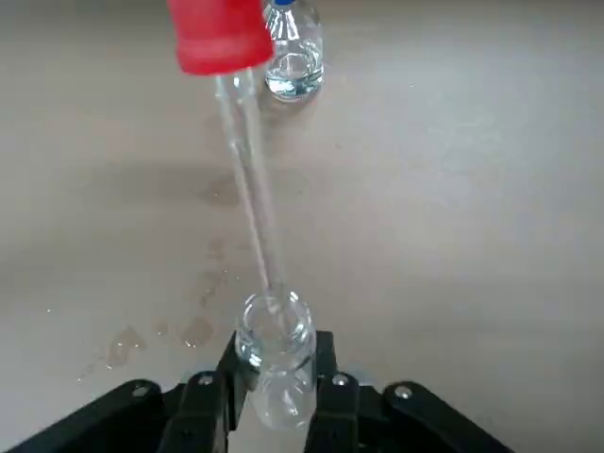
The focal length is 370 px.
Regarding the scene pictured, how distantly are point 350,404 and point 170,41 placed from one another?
43.5 cm

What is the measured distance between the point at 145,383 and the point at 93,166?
0.299 m

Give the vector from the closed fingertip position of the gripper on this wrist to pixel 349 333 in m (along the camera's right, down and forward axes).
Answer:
(0.041, 0.022, 0.106)

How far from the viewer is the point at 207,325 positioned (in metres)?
0.273

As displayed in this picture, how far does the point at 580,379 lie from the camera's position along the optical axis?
23.7cm

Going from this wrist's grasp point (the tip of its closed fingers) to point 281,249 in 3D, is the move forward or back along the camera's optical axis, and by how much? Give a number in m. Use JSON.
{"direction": "forward", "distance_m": 0.136}

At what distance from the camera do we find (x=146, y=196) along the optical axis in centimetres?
32.4

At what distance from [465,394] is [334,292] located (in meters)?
0.110

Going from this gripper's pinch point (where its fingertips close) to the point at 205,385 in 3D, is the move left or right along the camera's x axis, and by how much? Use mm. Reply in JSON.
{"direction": "left", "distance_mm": 20}

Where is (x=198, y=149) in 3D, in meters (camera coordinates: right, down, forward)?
(-0.098, -0.077, 0.340)

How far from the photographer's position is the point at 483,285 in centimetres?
26.7

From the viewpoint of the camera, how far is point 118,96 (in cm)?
37.7

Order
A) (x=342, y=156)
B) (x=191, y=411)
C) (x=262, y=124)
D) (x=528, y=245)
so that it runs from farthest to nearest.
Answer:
(x=262, y=124)
(x=342, y=156)
(x=528, y=245)
(x=191, y=411)

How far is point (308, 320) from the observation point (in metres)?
0.137

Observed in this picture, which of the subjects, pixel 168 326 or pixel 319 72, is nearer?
pixel 168 326

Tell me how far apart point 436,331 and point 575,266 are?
0.115 m

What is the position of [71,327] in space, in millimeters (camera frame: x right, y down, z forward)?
(-180, 74, 281)

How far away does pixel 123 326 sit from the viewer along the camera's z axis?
27.8 cm

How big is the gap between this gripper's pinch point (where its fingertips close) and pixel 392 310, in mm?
131

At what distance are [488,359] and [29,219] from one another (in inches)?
15.42

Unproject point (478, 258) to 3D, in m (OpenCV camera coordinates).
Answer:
(0.132, 0.020, 0.275)

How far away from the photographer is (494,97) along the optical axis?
335 millimetres

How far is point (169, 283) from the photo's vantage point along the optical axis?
11.38 inches

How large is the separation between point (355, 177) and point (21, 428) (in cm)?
30.9

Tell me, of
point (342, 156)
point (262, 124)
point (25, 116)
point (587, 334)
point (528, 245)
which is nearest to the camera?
point (587, 334)

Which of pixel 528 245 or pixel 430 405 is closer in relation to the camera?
pixel 430 405

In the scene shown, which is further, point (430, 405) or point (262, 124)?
point (262, 124)
